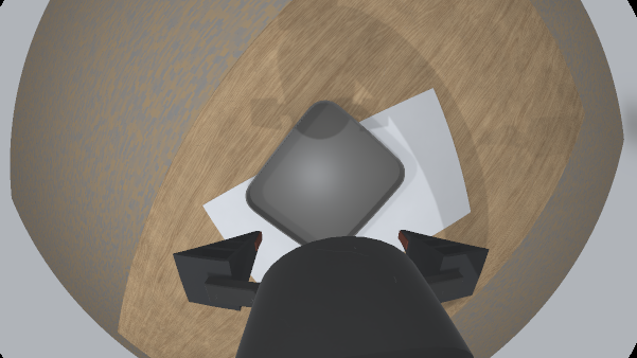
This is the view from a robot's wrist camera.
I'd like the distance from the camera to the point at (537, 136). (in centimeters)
That's 33.9 cm.
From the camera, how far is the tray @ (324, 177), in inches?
Around 13.6 in.
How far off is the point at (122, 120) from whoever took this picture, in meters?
That's 1.184 m.
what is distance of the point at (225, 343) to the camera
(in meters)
Somewhere near 0.458 m.
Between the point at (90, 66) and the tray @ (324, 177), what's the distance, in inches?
Close to 92.0 in.
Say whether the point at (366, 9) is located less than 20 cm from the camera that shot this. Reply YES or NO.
NO
